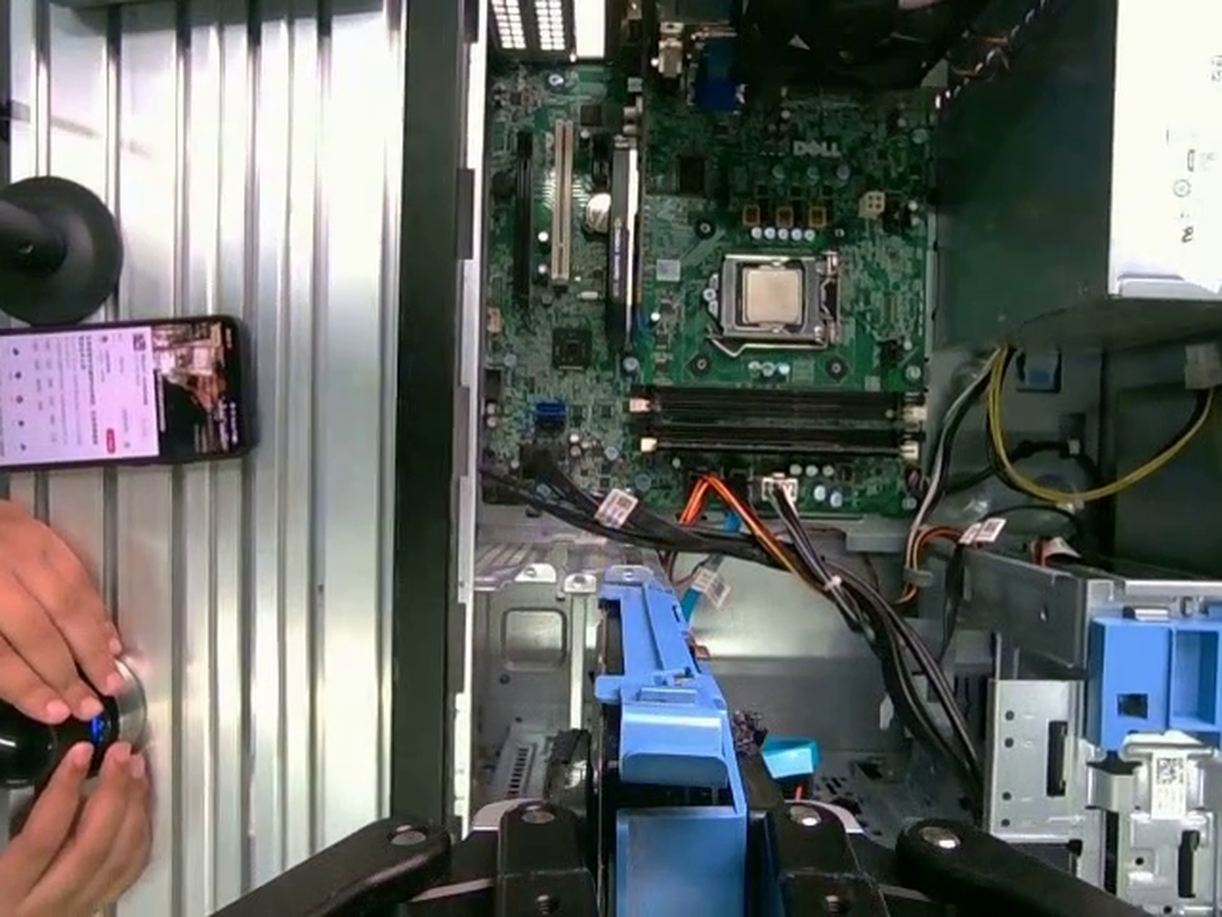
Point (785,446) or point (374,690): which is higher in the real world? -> point (785,446)
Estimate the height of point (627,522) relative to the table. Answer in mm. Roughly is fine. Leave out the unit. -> 83
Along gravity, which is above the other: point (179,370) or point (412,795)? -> point (412,795)
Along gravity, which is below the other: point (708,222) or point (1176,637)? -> point (708,222)
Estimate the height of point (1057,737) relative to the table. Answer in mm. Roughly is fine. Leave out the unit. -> 159
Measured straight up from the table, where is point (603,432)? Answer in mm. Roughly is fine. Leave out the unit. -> 18
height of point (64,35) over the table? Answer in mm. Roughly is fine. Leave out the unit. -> 0
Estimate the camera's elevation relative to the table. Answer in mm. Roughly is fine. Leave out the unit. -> 433
